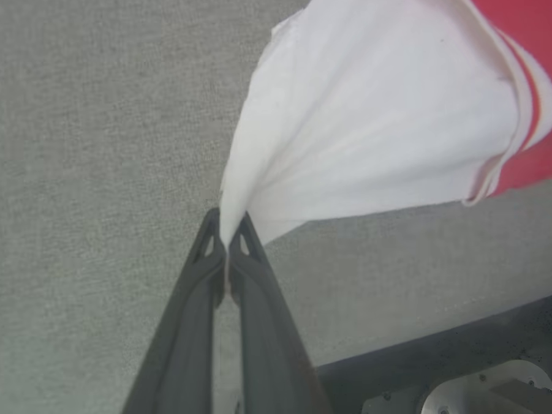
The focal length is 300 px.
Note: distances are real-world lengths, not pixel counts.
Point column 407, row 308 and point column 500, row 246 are 6.4 centimeters apart.
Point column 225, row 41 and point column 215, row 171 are 7.6 centimeters apart.
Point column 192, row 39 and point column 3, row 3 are 13.3 centimeters apart.
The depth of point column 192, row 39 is 16.4 centimeters.
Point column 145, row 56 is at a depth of 16.0 centimeters.
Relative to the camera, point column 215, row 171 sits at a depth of 15.9 centimeters.
